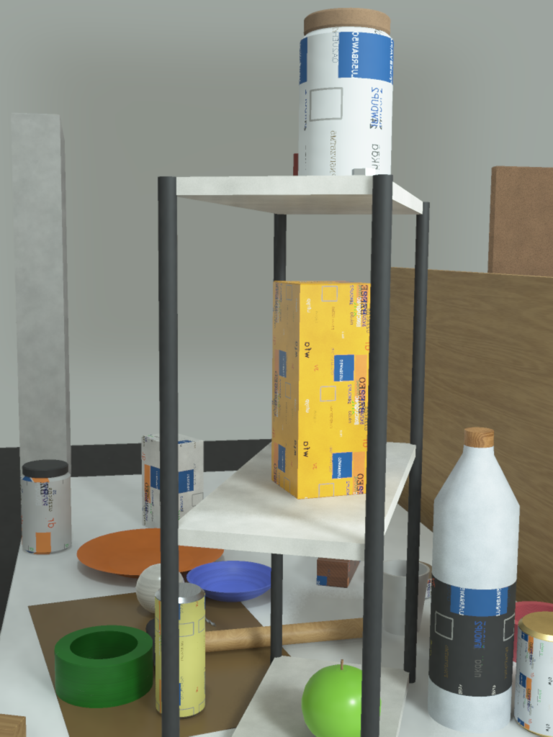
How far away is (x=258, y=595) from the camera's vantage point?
4.260ft

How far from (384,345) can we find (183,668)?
1.597ft

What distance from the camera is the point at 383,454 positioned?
0.666 metres

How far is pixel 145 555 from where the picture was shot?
149.3 centimetres

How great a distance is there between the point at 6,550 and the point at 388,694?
9.604ft

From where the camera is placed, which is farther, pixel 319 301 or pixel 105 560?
pixel 105 560

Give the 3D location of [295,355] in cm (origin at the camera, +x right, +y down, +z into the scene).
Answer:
(1.6, -1.1, 79.2)

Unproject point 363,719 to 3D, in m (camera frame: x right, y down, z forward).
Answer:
(0.065, 0.263, 0.693)

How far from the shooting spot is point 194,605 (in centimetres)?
96.6

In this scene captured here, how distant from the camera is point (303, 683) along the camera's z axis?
1035 mm

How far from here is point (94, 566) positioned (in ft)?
4.605

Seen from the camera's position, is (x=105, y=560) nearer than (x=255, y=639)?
No

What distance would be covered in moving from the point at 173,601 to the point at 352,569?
0.727m

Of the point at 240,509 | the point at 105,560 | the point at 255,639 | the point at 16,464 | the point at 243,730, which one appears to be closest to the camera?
the point at 240,509

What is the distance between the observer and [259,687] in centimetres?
102.4

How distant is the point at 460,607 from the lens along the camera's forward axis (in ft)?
3.107

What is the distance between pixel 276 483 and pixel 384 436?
0.211 metres

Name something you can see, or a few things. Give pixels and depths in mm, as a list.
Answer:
- cup [397,595]: 1188 mm
